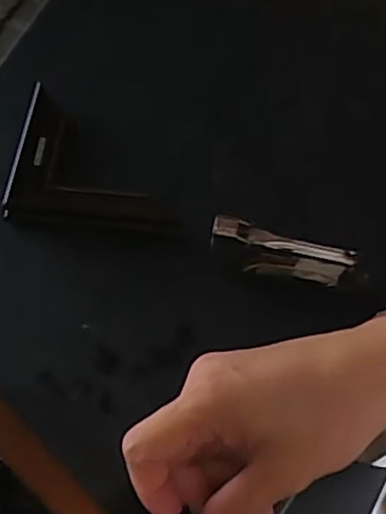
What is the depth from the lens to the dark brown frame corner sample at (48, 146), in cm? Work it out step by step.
Opposite edges: (33, 88), (180, 232)
Actual size parallel to the image plane ≈ 25.4 cm
Apparent size = √((180 − 33)² + (232 − 88)²) = 206 px
Focal length ≈ 620 px
Distance from the camera = focal length × actual size ÷ apparent size = 620 × 25.4 ÷ 206 = 76.4 cm
